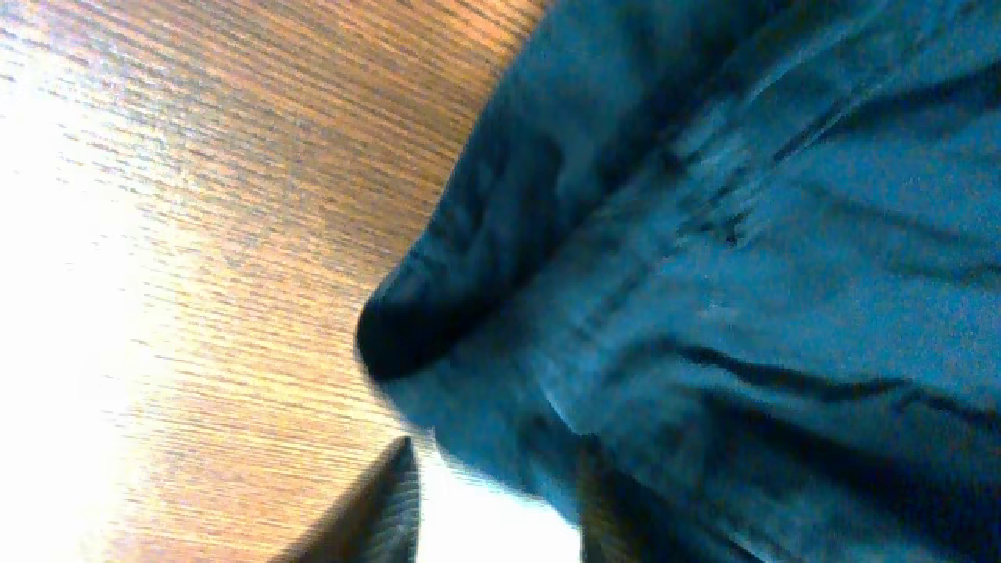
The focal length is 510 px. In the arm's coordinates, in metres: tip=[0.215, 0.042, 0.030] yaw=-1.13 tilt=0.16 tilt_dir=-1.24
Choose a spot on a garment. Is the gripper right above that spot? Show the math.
Garment: pixel (693, 283)
Where the gripper would land: (474, 339)
Offset right in the image: about 0.057 m
Offset up in the image: about 0.014 m
Image right, in the arm's axes = (cos(yaw), sin(yaw)) = (cos(-1.13), sin(-1.13)) = (0.427, -0.904)
Image up, in the arm's axes = (-sin(yaw), cos(yaw)) = (0.904, 0.427)
Move = offset right * image right + offset up * image up = 0.057 * (0.427, -0.904) + 0.014 * (0.904, 0.427) = (0.037, -0.046) m
New position = tip + move = (0.215, 0.042) + (0.037, -0.046) = (0.252, -0.004) m
Distance to move = sqrt(0.037^2 + (-0.046)^2) = 0.059 m
Lined up (within 0.02 m)? 0.059 >= 0.02, so no
